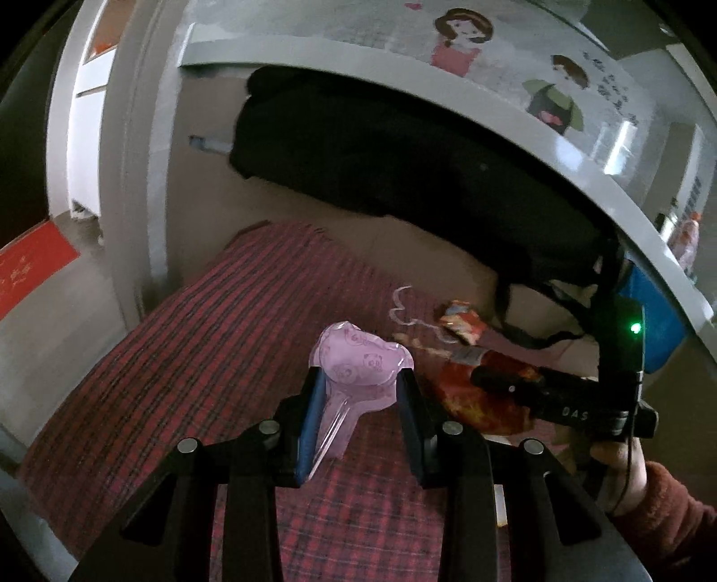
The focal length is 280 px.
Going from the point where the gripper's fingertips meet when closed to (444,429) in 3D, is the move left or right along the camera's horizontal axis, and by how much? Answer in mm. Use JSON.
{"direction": "right", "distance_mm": 26}

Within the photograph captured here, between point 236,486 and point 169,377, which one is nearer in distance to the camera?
point 236,486

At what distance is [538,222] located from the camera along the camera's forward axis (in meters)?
0.327

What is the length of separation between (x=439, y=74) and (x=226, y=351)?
42.0 cm

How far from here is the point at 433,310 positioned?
42.6 centimetres

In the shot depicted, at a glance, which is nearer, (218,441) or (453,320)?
(218,441)

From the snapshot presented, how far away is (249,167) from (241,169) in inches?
0.59

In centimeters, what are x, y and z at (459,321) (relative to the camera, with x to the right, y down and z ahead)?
(15.2, 2.8, 39.9)

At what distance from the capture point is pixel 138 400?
0.167 m

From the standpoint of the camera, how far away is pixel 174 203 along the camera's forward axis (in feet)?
1.647

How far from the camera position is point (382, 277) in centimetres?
44.8

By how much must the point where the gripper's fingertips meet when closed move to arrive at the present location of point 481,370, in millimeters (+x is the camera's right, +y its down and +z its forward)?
(102, 21, 78)

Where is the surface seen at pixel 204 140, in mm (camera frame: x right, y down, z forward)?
(-305, -321, 411)

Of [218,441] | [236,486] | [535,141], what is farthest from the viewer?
[535,141]

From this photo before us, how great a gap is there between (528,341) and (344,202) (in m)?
0.402

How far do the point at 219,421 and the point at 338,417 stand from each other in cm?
12.8

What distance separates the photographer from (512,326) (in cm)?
43.9

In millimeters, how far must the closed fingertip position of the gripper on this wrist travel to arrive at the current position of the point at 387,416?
143

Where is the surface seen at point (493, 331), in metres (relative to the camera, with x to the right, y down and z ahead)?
(0.232, 0.049, 0.437)

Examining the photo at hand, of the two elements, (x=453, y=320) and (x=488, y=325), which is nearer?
(x=453, y=320)

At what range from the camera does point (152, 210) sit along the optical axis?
1.553 feet

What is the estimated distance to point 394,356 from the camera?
0.127m

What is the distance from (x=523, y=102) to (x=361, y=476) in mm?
1068

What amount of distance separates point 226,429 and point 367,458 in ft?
0.396

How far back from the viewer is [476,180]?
12.94 inches

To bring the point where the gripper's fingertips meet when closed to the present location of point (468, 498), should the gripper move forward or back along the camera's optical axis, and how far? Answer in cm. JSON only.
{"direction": "back", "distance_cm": 8.2}

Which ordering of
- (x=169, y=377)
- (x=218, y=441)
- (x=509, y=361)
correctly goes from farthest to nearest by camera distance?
(x=509, y=361) > (x=169, y=377) > (x=218, y=441)
